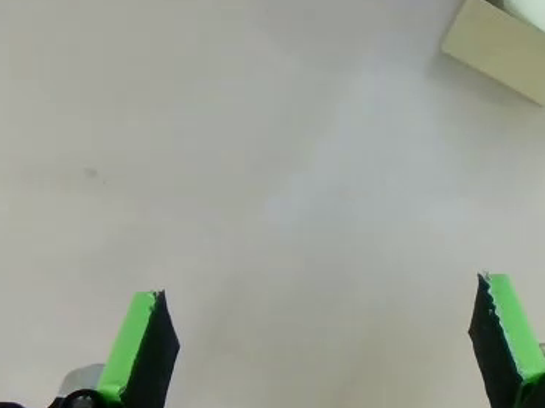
Of the carrier near <529, 62> and point <439, 47>, the one in front from the camera's view is the carrier near <529, 62>.
Point <102, 323> has a depth from the camera of 348 mm.
The camera is separated from point <8, 150> by 364 mm.
Point <201, 299> has a depth from the camera of 341 mm.
Measured from the camera, the farther of point <348, 290> and point <541, 392> is point <348, 290>.
